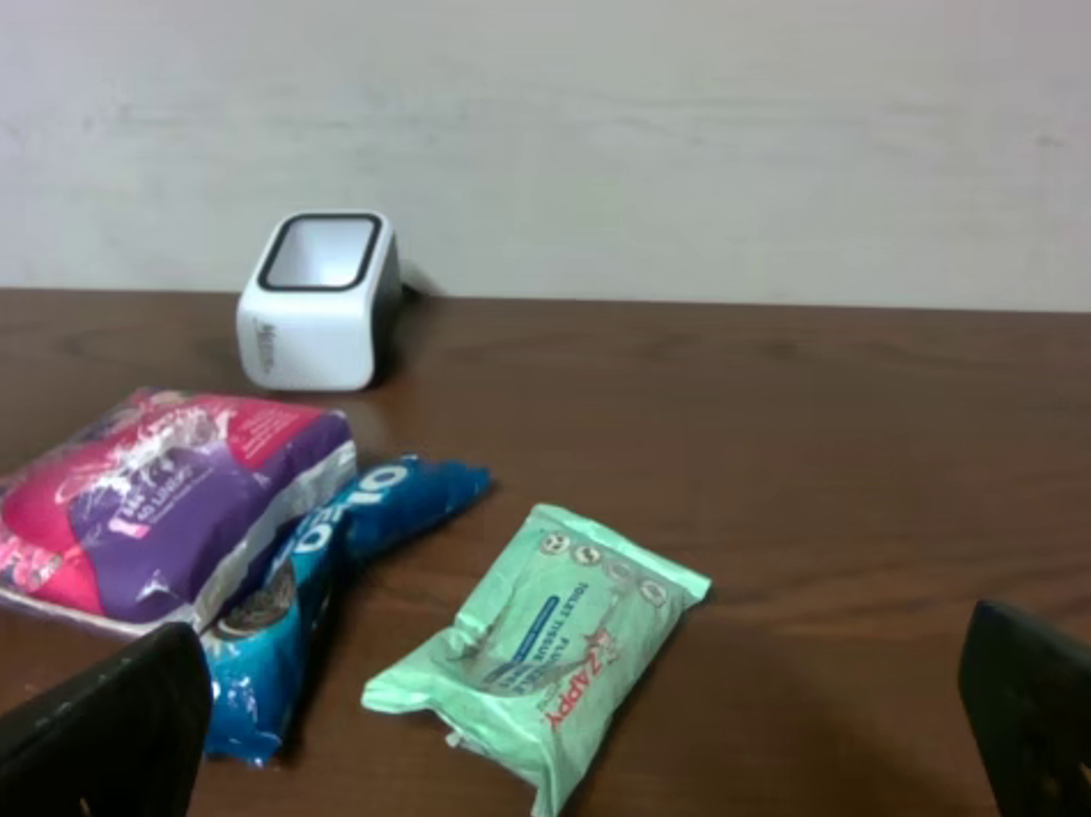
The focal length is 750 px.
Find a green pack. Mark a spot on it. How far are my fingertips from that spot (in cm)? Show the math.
Where the fingertips would meet: at (568, 683), depth ~ 9.5 cm
Green pack: at (527, 673), depth ~ 25.6 cm
Ahead = object depth - fingertip depth = 25.6 - 9.5 = 16.1 cm
Right of the fingertips ~ -1.4 cm
Down from the fingertips ~ 5.6 cm
Straight-line distance = sqrt(ahead**2 + right**2 + down**2) = sqrt(16.1**2 + (-1.4)**2 + 5.6**2) = 17.1 cm
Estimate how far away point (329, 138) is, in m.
0.571
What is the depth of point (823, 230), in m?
0.567
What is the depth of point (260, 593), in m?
0.285
